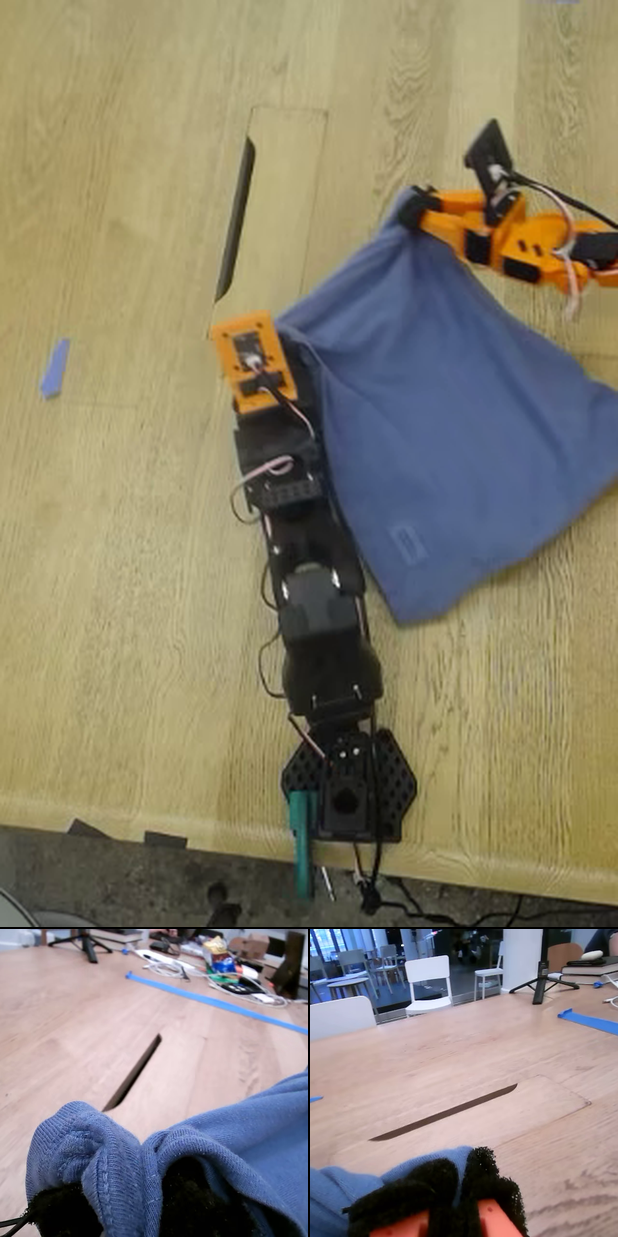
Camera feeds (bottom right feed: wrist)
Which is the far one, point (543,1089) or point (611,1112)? point (543,1089)
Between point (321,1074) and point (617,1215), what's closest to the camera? point (617,1215)
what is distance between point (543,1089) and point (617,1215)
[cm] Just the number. 15.7
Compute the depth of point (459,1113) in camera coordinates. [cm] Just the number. 26.0
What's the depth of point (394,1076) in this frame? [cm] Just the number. 36.1
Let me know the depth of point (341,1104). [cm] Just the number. 30.0
